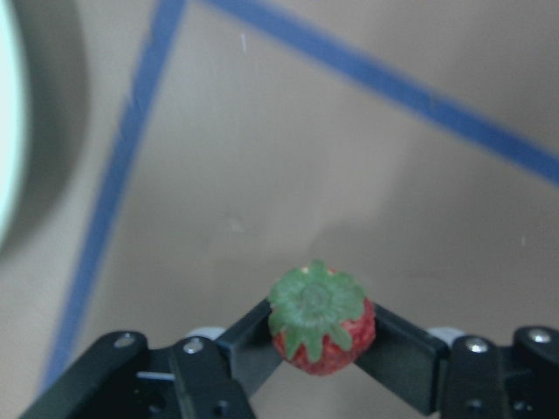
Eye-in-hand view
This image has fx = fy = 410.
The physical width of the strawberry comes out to 32 mm.
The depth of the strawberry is 118 mm.
